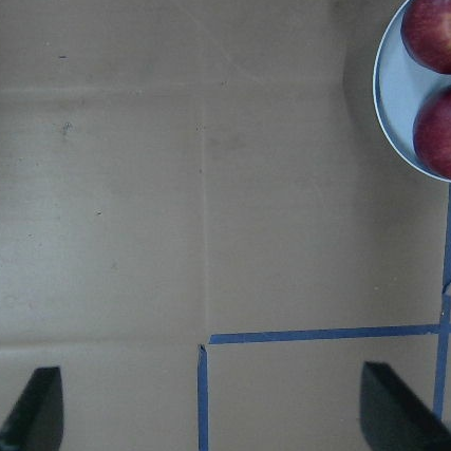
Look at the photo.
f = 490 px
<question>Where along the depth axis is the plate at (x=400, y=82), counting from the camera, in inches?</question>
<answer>It's about 16.8 inches away.</answer>
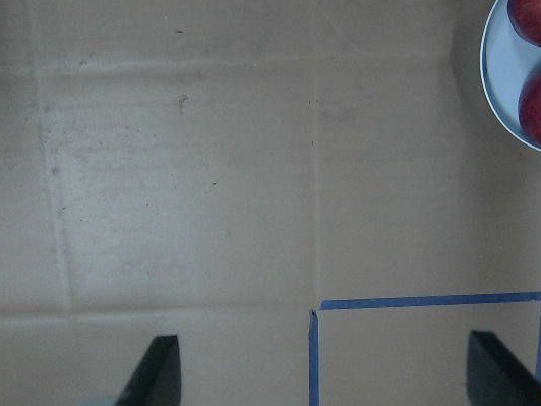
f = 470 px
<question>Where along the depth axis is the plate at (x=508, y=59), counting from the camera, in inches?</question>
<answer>It's about 16.7 inches away.</answer>
